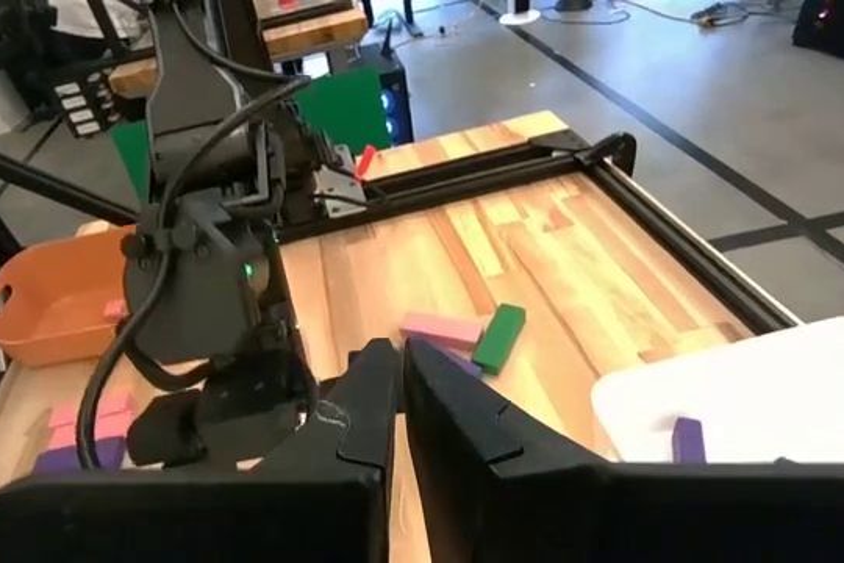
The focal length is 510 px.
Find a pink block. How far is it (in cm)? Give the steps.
Pixel: (452, 333)
Edges: (402, 326), (479, 337)
Span in the image = √((479 - 402)² + (337 - 326)²) = 78 px
True span ≈ 7.2 cm
Depth = focal length · true span / span in the image = 510 · 7.2 / 78 = 47.1 cm
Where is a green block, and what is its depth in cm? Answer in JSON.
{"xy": [497, 338], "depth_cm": 45.1}
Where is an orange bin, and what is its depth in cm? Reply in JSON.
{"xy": [57, 282], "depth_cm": 62.5}
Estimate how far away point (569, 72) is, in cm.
295.3
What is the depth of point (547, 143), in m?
0.67
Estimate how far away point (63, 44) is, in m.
1.63
